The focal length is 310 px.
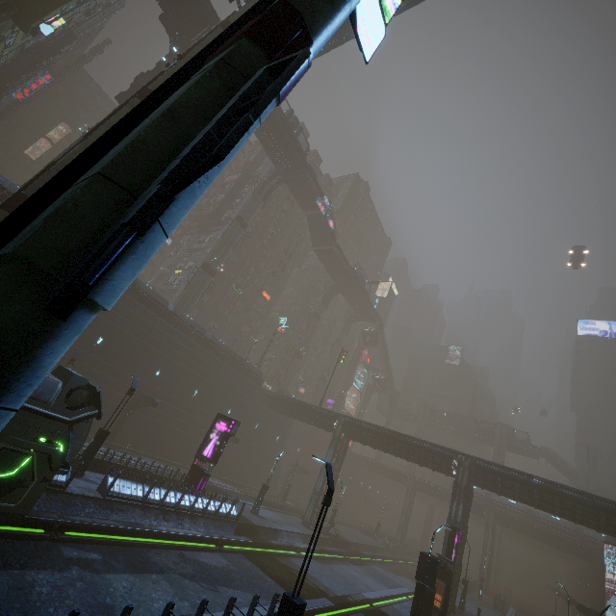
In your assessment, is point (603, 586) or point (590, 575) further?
point (590, 575)

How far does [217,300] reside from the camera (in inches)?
1955

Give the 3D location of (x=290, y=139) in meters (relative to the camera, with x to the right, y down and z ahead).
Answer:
(-2.49, -23.60, 43.03)

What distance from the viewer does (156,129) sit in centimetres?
288

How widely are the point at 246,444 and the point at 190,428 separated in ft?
33.0

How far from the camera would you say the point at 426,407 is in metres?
77.2

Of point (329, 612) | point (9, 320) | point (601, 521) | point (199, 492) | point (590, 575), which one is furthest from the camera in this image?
point (590, 575)

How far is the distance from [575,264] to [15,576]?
6369 cm

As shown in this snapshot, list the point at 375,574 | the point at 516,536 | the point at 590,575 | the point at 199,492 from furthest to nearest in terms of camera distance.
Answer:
the point at 516,536 > the point at 590,575 > the point at 375,574 > the point at 199,492

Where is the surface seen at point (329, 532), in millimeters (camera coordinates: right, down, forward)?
(2454, 25471, 34906)

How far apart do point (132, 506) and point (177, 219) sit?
767 inches

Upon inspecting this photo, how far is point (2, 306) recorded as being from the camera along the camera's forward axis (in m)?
2.13

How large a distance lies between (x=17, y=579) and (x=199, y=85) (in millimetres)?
14739

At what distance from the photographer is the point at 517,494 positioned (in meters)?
26.0

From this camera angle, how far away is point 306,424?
5328cm

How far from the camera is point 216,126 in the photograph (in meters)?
3.02

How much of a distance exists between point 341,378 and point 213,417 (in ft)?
154

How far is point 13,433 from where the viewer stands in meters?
10.2

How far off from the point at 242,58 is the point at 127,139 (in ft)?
5.36

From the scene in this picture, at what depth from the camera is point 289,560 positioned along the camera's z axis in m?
23.6

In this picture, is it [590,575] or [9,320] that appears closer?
[9,320]

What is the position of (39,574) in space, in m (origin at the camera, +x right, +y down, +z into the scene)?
(-8.88, 8.82, 10.20)

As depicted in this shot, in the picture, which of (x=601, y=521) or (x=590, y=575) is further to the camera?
(x=590, y=575)
